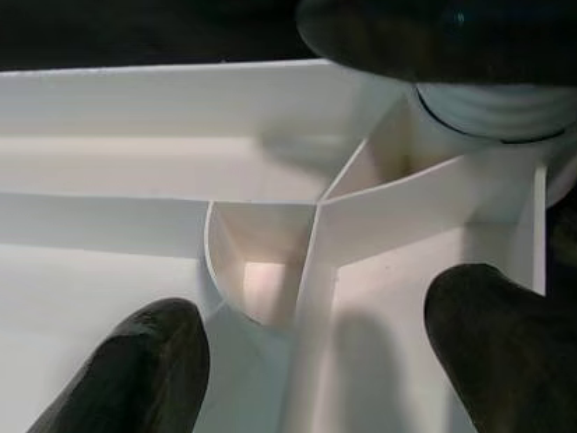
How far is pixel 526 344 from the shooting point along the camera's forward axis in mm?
73

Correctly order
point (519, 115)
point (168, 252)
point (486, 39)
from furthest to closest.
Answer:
point (168, 252) → point (519, 115) → point (486, 39)

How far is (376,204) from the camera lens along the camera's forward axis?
16.3 cm

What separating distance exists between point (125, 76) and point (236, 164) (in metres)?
0.05

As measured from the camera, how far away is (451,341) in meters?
0.09

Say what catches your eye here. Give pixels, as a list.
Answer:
- raised rib (305, 369)

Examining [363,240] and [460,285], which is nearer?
[460,285]

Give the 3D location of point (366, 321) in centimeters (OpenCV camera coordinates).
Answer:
(2.3, 3.1, 16.5)

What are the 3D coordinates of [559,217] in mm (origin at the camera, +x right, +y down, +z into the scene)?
(85, 0, 181)

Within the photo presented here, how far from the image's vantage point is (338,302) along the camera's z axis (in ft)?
0.56

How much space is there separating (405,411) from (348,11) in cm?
9.7

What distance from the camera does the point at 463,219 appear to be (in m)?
0.18

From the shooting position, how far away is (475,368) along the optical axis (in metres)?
0.09

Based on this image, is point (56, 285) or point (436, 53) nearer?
point (436, 53)

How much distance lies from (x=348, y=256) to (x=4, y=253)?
13.4 centimetres

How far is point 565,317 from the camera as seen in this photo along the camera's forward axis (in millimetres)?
74

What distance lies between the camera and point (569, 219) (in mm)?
179

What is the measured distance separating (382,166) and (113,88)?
105 mm
